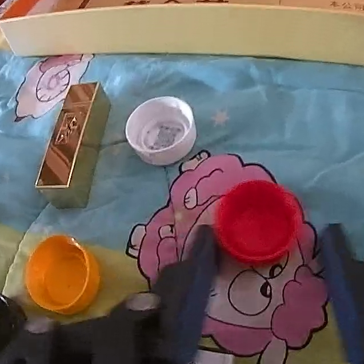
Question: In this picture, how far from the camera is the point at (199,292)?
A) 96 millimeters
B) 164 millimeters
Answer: A

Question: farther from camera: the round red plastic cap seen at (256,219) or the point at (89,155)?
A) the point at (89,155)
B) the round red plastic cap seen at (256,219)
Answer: A

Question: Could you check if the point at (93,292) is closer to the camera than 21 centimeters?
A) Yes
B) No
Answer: A

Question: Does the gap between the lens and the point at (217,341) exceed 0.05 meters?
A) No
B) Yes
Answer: B

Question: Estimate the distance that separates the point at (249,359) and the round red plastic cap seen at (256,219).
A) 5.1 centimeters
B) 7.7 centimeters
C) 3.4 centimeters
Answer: A

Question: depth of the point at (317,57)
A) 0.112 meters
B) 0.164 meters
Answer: B

